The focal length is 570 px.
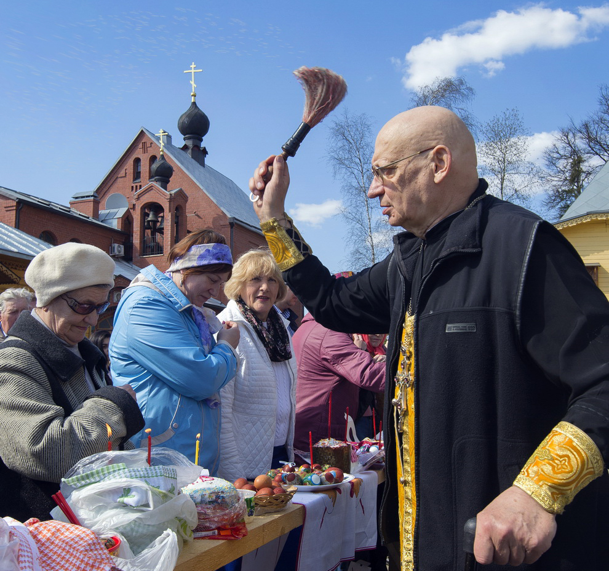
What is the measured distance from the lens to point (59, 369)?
2.22 meters

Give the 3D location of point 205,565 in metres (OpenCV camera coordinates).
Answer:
(-0.35, 0.99, 2.02)

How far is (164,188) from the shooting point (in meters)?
31.9

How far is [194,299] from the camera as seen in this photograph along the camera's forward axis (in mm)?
3287

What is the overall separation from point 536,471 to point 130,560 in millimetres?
1170

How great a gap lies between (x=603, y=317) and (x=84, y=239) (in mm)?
27128

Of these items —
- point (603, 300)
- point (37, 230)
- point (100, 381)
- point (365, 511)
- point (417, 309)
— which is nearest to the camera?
point (603, 300)

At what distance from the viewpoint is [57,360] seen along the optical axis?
2.22 meters

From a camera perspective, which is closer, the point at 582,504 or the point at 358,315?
the point at 582,504

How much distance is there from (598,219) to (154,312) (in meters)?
18.1

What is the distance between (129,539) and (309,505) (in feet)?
3.95

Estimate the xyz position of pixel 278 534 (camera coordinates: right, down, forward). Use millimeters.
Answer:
(-114, 1109, 2547)

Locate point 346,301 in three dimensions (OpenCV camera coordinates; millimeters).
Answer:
(173, 64, 2350)

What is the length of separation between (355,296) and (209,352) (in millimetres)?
1160

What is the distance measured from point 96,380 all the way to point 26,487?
65 centimetres

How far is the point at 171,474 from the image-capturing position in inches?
77.9

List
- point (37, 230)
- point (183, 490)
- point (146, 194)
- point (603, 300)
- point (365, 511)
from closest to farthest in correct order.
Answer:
1. point (603, 300)
2. point (183, 490)
3. point (365, 511)
4. point (37, 230)
5. point (146, 194)

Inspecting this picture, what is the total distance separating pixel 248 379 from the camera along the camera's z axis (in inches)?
138

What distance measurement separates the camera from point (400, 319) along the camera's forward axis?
1.98m

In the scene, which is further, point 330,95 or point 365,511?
point 365,511

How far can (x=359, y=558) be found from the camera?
4.05m

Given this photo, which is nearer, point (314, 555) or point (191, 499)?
point (191, 499)

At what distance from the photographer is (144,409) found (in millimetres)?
2840
